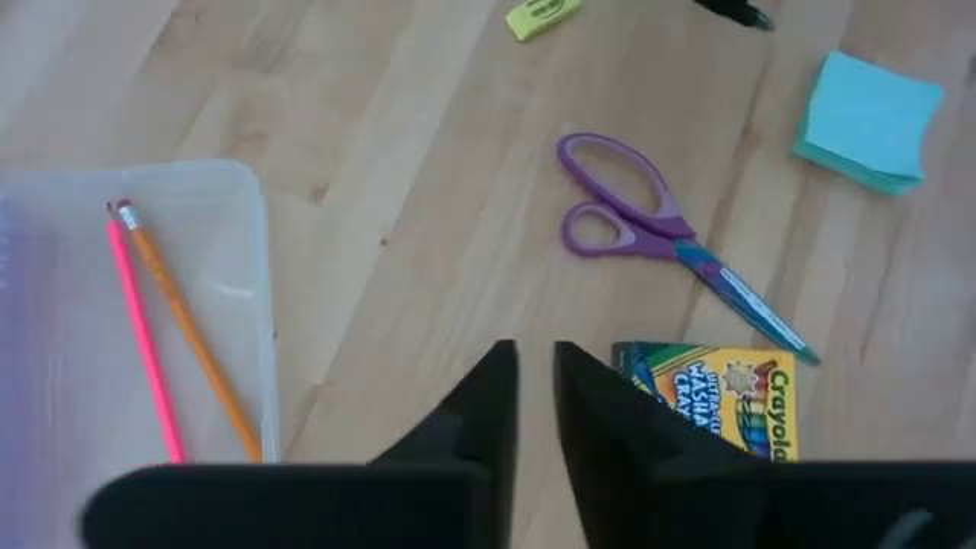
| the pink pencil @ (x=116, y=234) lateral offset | left: 22.8 centimeters |
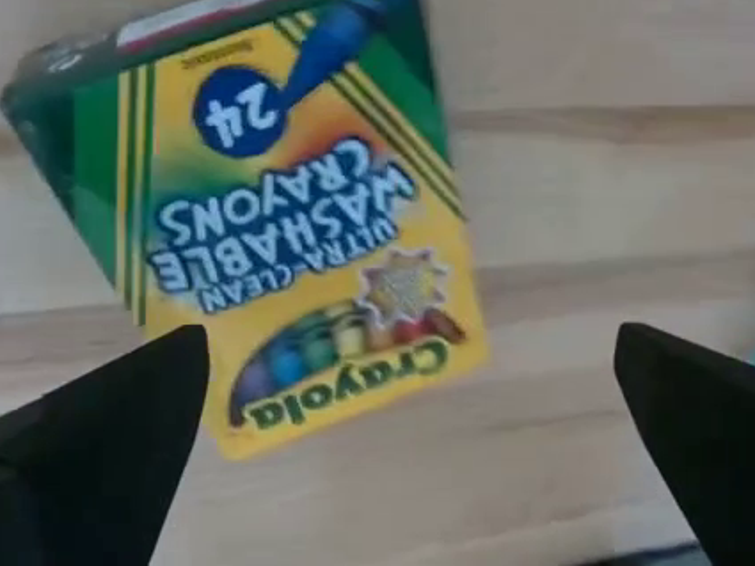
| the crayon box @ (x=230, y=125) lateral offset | left: 3.3 centimeters |
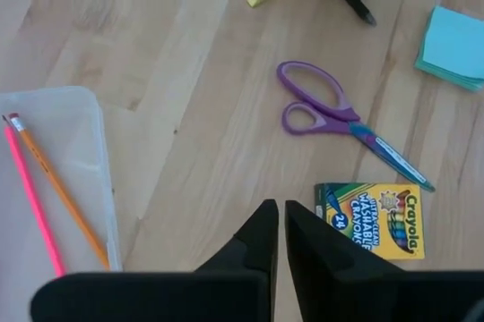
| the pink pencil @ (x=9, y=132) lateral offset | left: 24.5 centimeters |
